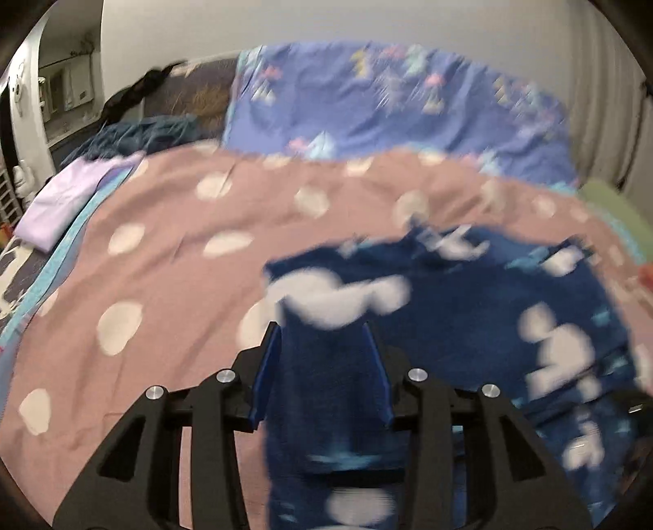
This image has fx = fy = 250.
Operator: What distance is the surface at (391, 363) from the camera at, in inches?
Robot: Looks like 3.3 in.
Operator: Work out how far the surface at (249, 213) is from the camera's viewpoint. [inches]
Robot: 15.6 in, roughly.
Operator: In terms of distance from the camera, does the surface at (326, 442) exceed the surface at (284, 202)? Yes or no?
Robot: no
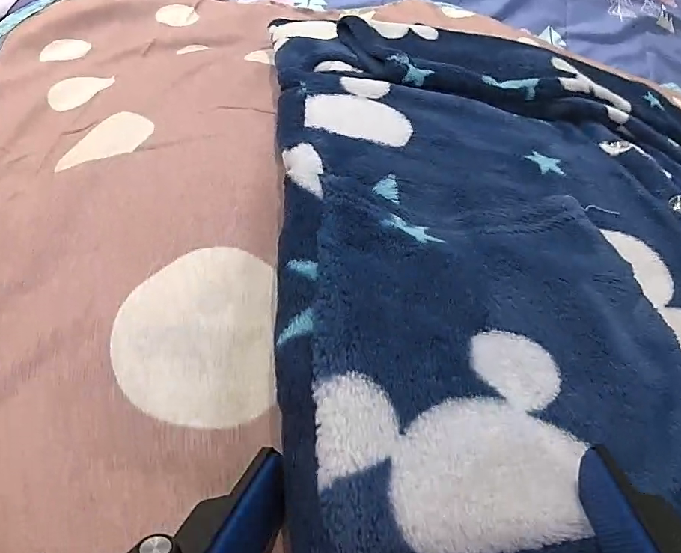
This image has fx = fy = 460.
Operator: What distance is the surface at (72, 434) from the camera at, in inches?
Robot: Looks like 4.6 in.
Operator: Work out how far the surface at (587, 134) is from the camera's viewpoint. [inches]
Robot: 11.7 in, roughly.
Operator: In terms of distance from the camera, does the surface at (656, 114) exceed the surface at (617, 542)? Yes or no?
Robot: yes
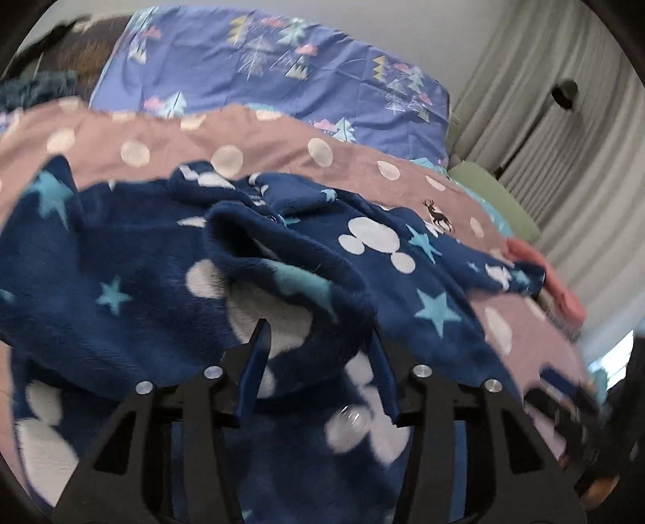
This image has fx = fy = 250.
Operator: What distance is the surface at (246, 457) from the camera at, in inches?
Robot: Looks like 3.8 in.
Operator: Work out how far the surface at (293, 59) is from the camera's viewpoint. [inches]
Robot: 26.0 in, roughly.
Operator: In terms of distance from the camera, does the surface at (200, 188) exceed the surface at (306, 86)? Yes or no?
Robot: no
